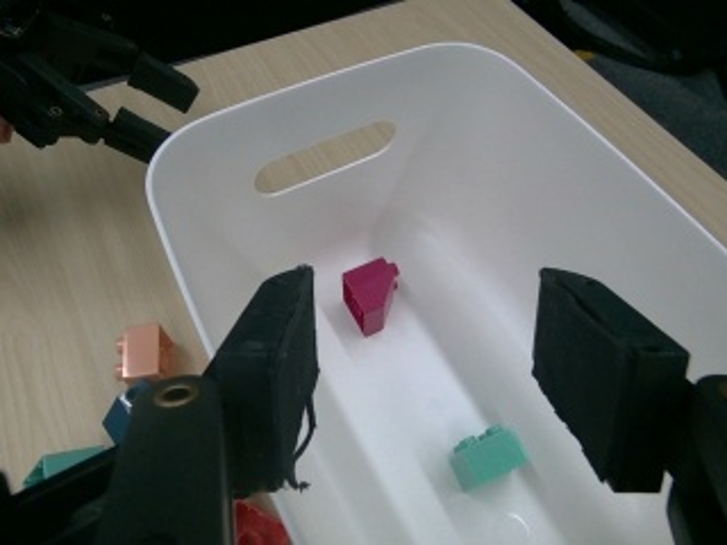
Input: Along whichever side is longest, how long is the teal brick at (489, 455), in m?
Output: 0.037 m.
